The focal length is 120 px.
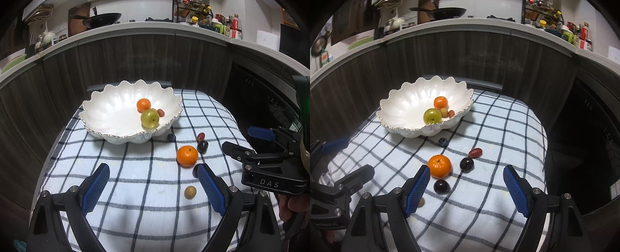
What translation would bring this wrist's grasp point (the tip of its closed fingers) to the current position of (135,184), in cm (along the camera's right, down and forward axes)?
(-3.5, 6.4, 7.8)

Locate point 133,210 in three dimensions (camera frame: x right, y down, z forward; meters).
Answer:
(-0.036, 0.135, 0.170)

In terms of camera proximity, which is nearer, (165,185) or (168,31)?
(165,185)

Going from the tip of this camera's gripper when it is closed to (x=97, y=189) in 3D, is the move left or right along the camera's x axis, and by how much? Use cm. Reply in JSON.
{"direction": "left", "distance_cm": 4.5}

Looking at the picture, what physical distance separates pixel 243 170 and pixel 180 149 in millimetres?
156

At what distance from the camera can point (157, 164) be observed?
0.24 m

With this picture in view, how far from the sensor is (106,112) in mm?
357

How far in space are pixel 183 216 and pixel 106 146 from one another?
8.95 inches

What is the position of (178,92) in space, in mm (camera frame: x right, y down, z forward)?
(107, -168, 480)

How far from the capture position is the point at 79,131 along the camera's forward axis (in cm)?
30.3

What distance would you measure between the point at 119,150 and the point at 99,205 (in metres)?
0.14

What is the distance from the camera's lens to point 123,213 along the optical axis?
164mm

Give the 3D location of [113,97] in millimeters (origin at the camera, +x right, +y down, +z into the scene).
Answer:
(-142, -122, 389)

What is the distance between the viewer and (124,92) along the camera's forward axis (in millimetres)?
404

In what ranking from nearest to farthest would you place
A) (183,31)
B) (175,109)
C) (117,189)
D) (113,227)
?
(113,227)
(117,189)
(175,109)
(183,31)

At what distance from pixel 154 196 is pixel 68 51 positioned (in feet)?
2.89

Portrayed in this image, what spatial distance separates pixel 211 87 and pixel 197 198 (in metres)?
0.78

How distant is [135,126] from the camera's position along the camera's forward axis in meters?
0.32

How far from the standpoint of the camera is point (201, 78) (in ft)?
2.28

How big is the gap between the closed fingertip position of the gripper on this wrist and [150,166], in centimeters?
11.5

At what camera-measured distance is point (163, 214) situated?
0.544ft

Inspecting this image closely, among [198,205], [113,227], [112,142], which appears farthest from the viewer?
[112,142]

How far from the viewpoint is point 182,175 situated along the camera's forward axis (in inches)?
8.82

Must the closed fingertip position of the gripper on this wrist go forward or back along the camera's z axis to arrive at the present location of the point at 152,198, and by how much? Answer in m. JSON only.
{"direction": "forward", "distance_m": 0.058}

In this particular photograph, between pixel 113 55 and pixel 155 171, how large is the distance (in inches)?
26.26

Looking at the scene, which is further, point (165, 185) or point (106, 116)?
point (106, 116)
